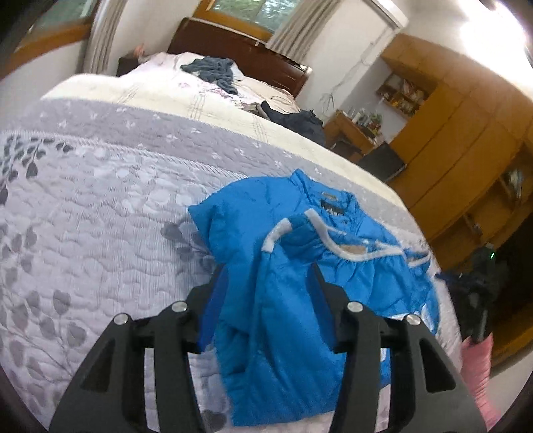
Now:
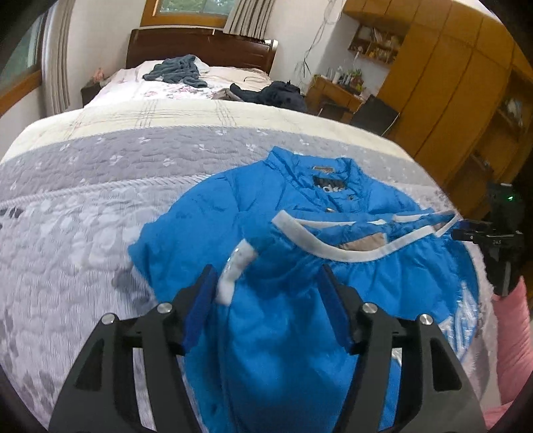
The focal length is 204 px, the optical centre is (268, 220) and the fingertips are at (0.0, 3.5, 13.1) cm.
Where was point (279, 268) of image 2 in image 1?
[301, 241]
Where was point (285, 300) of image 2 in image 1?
[299, 264]
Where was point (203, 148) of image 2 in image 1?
[242, 154]
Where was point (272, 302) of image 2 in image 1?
[292, 262]
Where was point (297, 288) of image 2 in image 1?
[305, 260]
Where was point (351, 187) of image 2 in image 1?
[348, 215]
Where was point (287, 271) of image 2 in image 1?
[304, 245]
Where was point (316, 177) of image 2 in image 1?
[323, 200]
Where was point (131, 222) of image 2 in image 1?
[184, 192]
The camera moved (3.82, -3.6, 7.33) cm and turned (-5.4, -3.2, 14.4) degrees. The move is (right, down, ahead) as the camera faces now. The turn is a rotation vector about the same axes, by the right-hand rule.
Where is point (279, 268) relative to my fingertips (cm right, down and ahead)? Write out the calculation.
Same point in image 1: (301, 241)
Lens distortion: small
Corrected for the turn = (301, 241) rotated by (5.4, 3.2, -14.4) degrees = (314, 212)
Parallax in y = 212 - 268 = -56 px
Pixels from centre = 212 - 220 = -8 px
Depth = (focal length * move down - pixels from centre * move ahead) / parallax = (204 * (-3.6) - (-8) * 7.33) / (-56) = (-734.4 - (-58.64)) / (-56) = -675.76 / (-56) = 12.1 cm
Right of the camera = (x - centre x) * depth / focal length = (279 - 268) * 12.1 / 204 = 0.7 cm
Down from the camera = (y - centre y) * depth / focal length = (268 - 220) * 12.1 / 204 = 2.8 cm
Offset = (right, down, depth) - fingertips = (0.7, 2.8, 12.1) - (0.0, 3.5, 13.1) = (0.7, -0.7, -1.0) cm
Would the fingertips close on that exact spot? yes
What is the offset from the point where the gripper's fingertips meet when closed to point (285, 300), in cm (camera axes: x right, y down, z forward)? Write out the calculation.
Same point in image 1: (299, 264)
Lens distortion: small
Corrected for the turn = (299, 264) rotated by (5.4, 3.2, -14.4) degrees = (318, 234)
Parallax in y = 234 - 300 = -66 px
Pixels from centre = 234 - 220 = 14 px
Depth = (focal length * move down - pixels from centre * move ahead) / parallax = (204 * (-3.6) - 14 * 7.33) / (-66) = (-734.4 - 102.62) / (-66) = -837.02 / (-66) = 12.7 cm
Right of the camera: about 1.1 cm
Down from the camera: about 5.3 cm
Offset = (right, down, depth) - fingertips = (1.1, 5.3, 12.7) - (0.0, 3.5, 13.1) = (1.1, 1.8, -0.4) cm
Would the fingertips close on that exact spot? maybe
